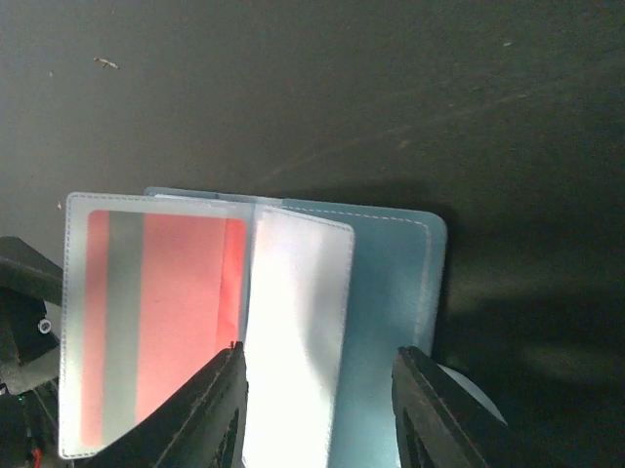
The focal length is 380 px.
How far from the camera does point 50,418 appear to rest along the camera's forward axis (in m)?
0.304

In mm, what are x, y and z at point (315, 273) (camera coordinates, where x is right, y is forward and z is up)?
(2, 111, -11)

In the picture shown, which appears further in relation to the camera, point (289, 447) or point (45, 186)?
point (45, 186)

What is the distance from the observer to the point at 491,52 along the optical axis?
0.311 feet

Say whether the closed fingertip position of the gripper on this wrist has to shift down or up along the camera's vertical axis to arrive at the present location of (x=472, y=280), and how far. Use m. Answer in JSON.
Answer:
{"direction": "up", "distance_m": 0.022}

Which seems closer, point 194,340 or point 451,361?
point 451,361

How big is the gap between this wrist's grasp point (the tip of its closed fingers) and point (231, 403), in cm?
2.3

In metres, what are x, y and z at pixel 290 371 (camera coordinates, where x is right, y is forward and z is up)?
(-0.006, 0.120, -0.043)

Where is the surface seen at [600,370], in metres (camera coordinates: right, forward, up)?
(0.063, 0.081, -0.029)

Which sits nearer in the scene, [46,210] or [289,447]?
[289,447]

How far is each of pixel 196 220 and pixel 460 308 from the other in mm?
93

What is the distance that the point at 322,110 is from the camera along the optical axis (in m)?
0.130

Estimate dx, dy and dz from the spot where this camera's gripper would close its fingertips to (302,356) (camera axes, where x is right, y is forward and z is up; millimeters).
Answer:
(-5, 20, -3)

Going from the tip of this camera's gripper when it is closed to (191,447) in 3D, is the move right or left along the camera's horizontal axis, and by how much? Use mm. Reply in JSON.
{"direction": "left", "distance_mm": 22}

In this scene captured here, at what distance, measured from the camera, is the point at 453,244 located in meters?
0.102

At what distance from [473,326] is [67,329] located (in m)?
0.125

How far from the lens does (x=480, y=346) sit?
0.321 feet

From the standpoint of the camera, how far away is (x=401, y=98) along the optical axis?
111 millimetres

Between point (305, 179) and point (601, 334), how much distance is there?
0.308 ft

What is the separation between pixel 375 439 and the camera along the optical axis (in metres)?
0.102

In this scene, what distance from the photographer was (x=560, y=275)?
0.282 ft

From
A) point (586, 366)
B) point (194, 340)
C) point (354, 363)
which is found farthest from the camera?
point (194, 340)

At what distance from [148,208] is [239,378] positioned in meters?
0.069

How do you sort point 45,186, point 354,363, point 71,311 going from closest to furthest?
1. point 354,363
2. point 71,311
3. point 45,186

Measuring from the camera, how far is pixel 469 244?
99 mm

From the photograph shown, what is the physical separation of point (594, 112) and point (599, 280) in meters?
0.036

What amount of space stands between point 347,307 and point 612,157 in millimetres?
69
